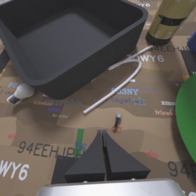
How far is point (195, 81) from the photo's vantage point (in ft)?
0.416

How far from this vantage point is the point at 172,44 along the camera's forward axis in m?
0.177

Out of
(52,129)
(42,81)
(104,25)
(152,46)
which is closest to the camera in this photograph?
(42,81)

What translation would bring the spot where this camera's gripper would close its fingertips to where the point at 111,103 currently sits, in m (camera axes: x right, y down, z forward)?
(0.019, -0.043, 0.022)

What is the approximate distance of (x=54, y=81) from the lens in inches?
4.02

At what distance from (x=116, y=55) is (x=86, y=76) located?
2.82 inches

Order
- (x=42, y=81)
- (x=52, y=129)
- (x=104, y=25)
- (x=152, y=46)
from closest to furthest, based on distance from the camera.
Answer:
(x=42, y=81), (x=52, y=129), (x=152, y=46), (x=104, y=25)

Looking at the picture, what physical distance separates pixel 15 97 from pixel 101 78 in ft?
0.522

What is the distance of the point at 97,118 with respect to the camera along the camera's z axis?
0.131 metres

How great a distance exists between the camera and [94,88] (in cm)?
15.1

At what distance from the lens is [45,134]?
5.01 inches

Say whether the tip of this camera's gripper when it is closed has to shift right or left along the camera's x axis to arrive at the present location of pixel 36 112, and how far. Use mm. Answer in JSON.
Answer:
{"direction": "left", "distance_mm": 117}

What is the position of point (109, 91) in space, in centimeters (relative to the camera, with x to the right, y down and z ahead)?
(2.1, -1.2, 14.7)

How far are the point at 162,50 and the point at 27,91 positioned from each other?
0.286m

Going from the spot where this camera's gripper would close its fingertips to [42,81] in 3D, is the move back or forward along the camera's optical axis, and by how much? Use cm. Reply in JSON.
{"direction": "back", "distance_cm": 1.7}

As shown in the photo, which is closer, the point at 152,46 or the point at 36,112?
the point at 36,112

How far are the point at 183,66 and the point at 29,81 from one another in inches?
10.50

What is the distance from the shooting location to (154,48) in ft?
0.579

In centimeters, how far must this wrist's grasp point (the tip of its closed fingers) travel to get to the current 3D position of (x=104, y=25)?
26.8

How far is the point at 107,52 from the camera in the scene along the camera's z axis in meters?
0.127

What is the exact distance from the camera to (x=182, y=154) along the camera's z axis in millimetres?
106

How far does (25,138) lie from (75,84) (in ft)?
0.392

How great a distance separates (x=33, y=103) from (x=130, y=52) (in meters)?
0.229

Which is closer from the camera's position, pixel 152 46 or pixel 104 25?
pixel 152 46

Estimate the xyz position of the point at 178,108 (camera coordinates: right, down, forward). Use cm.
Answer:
(11.5, 1.5, 11.2)

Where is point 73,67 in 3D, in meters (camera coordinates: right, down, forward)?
(-0.033, -0.041, 0.105)
